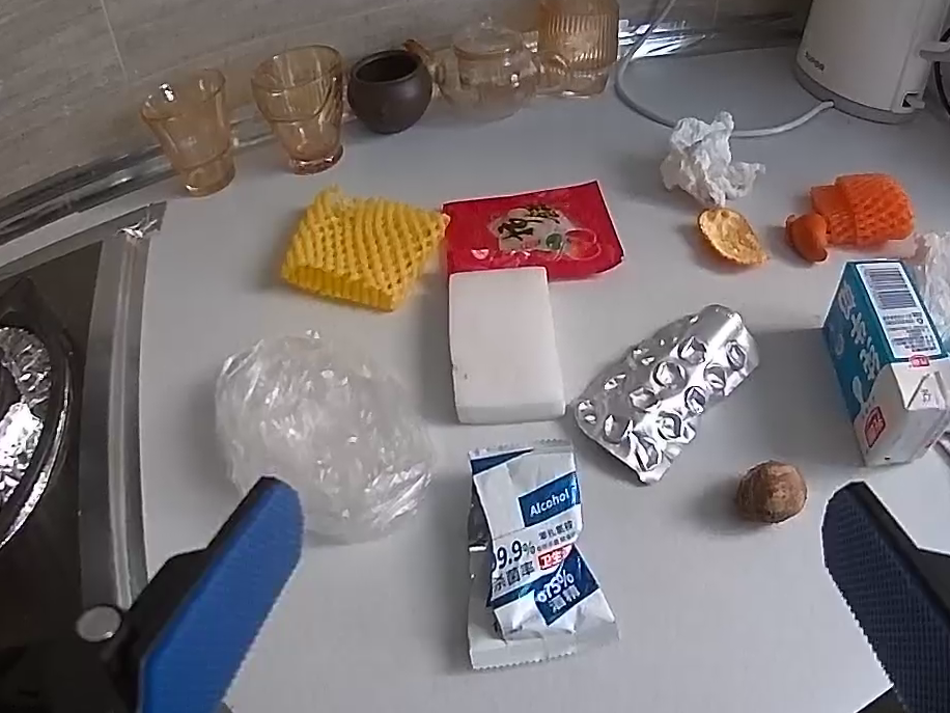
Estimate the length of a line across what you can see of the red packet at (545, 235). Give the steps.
Actual size ≈ 11.7 cm
Edges: (446, 250), (613, 226)
Size in pixels = √((613 - 446)² + (250 - 226)²) = 169 px
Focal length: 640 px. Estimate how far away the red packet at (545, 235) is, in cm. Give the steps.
Depth = focal length × actual size / size in pixels = 640 × 11.7 / 169 = 44.3 cm
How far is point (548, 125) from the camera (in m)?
0.54
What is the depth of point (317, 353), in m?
0.35
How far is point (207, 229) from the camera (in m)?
0.45
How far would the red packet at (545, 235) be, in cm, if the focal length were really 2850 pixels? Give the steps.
Depth = focal length × actual size / size in pixels = 2850 × 11.7 / 169 = 197.3 cm
